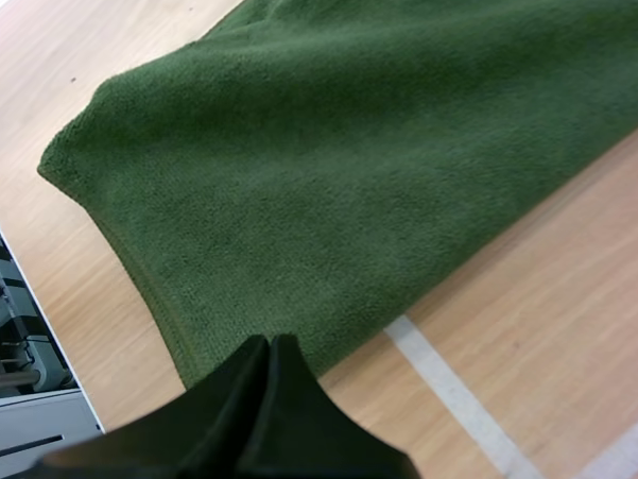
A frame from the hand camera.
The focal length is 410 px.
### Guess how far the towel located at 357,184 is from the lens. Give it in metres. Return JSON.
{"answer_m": 0.191}

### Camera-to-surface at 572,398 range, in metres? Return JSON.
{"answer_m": 0.165}

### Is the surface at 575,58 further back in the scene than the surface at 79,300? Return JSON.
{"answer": false}

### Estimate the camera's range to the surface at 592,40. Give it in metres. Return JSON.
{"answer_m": 0.184}

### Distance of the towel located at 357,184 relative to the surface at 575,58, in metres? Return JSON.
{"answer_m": 0.115}

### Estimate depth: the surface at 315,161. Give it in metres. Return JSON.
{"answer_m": 0.200}

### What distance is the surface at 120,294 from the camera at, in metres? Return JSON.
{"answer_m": 0.219}

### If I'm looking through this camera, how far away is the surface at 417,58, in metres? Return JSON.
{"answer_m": 0.193}

